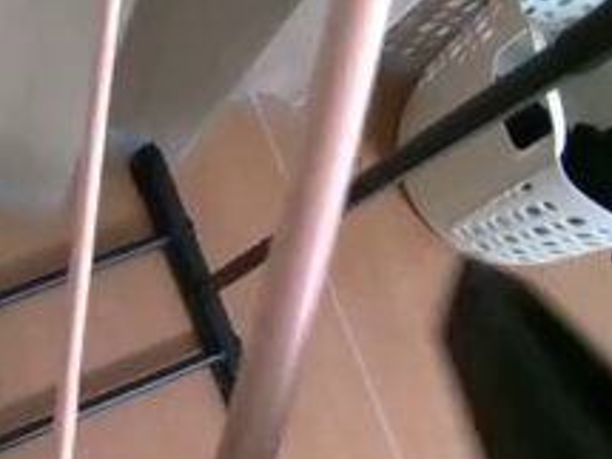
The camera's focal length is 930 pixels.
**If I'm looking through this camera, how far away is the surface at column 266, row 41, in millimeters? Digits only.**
914

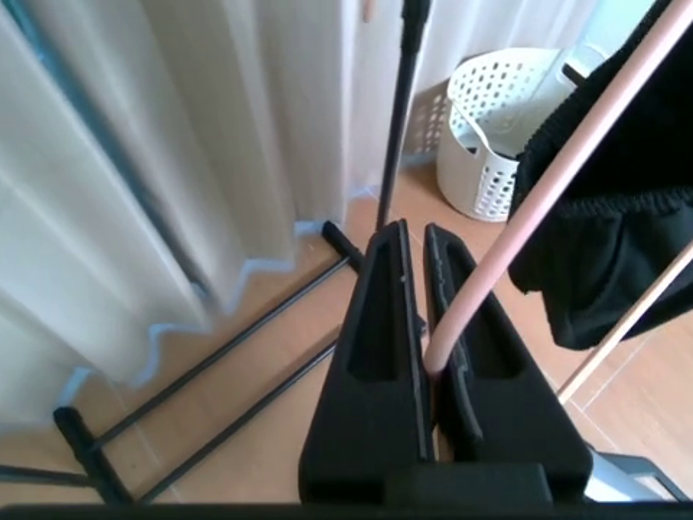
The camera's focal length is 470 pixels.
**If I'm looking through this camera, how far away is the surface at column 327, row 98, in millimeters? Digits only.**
902

